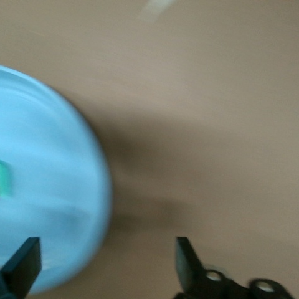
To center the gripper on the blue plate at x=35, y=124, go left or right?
left
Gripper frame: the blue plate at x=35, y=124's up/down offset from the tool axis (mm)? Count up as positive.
82
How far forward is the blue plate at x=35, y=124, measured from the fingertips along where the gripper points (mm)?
44
